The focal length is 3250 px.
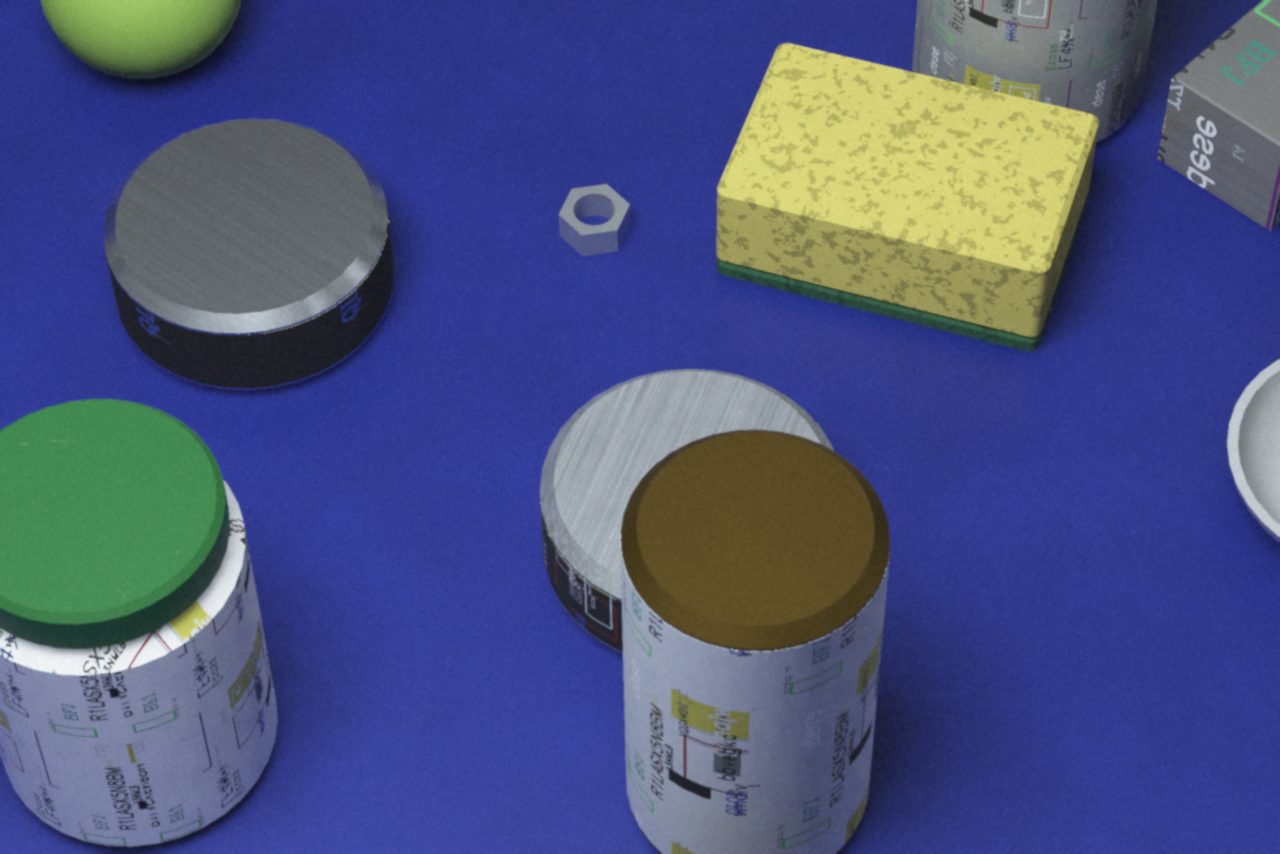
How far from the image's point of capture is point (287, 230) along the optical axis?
0.967 meters

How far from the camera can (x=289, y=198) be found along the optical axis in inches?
38.36

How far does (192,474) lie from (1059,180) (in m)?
0.294

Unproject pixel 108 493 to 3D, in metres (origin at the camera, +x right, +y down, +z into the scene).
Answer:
(-0.133, 0.017, 0.815)

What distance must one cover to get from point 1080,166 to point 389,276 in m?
0.210

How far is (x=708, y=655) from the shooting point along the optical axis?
0.781 m

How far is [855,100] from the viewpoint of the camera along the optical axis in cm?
99.0

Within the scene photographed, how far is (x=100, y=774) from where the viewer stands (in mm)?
844

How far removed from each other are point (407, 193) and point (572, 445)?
142mm

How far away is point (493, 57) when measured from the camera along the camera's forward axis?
105.7cm

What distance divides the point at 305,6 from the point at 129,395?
0.550 feet

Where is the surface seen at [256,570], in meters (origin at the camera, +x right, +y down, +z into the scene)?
(-0.110, 0.041, 0.935)

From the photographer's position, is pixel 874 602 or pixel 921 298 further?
pixel 921 298

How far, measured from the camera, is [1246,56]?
100.2 cm

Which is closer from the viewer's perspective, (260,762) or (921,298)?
(260,762)

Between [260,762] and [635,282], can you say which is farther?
[635,282]

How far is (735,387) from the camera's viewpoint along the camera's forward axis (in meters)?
0.929

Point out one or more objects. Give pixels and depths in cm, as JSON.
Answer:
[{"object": "jar", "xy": [126, 626], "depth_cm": 79.9}]
